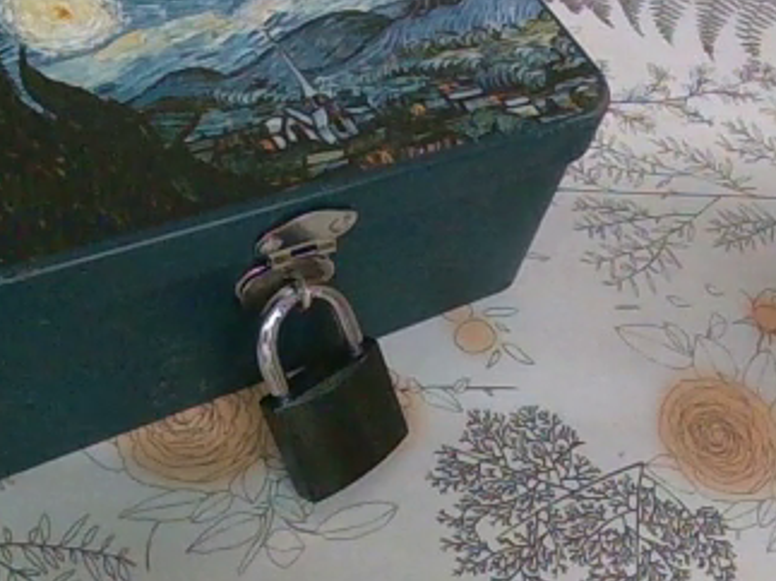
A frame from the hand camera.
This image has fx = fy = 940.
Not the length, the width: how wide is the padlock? 3.1 centimetres
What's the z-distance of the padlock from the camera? 21.8 centimetres
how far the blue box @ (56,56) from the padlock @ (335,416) 9.5 centimetres
